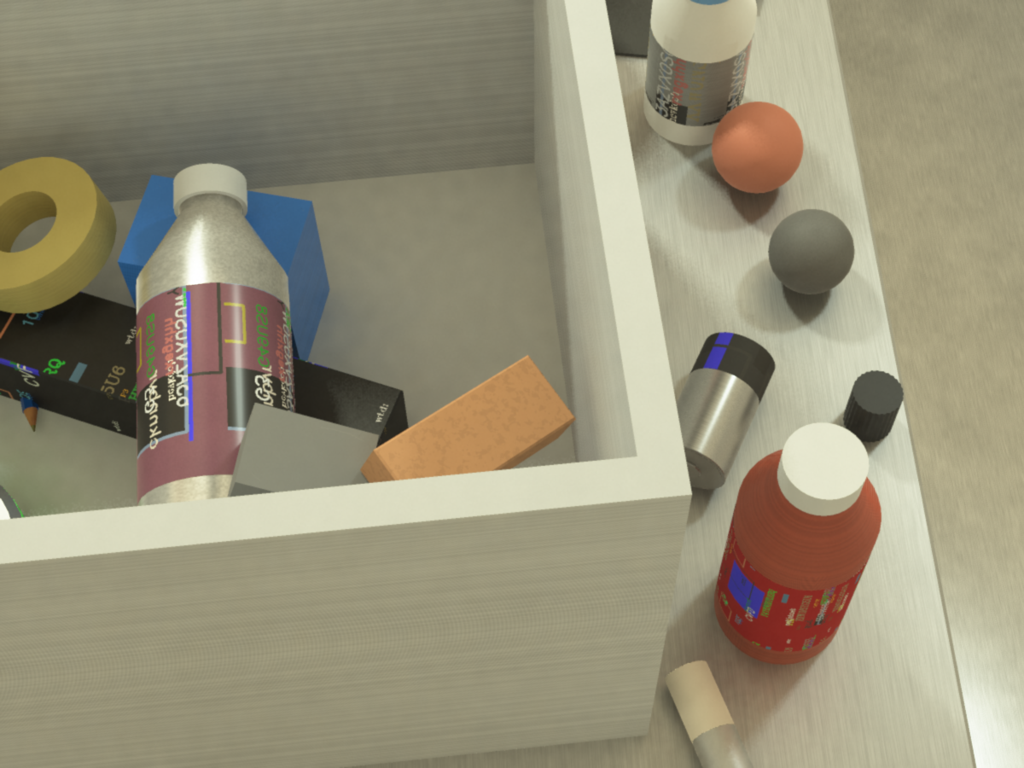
> How far away does the bottle at pixel (797, 545) sit from the point where this was shot? No need to be exact.
59 cm
> Say the depth of the ball at pixel (811, 251). No need to be exact.
73 cm
> State how much farther from the camera the spot at (895, 327) is than the spot at (659, 19). No need to be exact.
101 cm
> Give me the range from the camera to the spot at (801, 441). No need to be exact.
58 cm
> Is it more than 250 cm from the camera to the spot at (860, 129)? Write 1 for yes and 0 for no.
0
